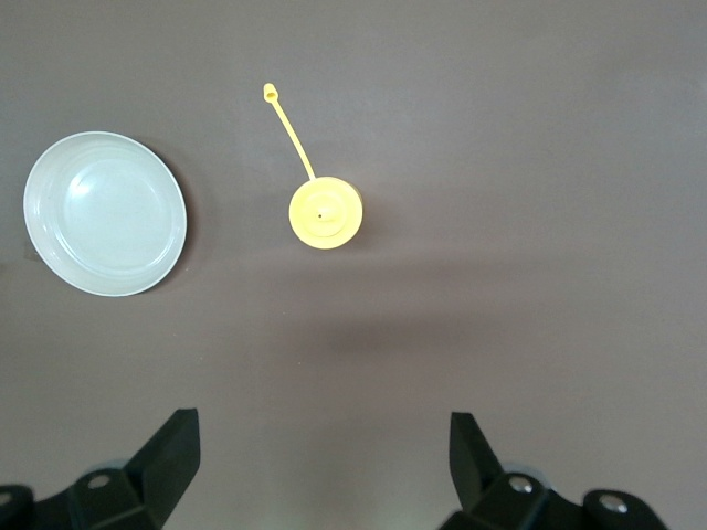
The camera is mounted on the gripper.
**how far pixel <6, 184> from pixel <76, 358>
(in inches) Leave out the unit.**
9.4

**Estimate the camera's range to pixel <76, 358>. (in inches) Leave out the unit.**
22.4

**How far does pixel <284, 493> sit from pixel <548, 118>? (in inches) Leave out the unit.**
23.6

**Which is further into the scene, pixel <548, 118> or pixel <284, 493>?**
pixel <284, 493>

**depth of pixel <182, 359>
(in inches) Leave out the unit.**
22.3

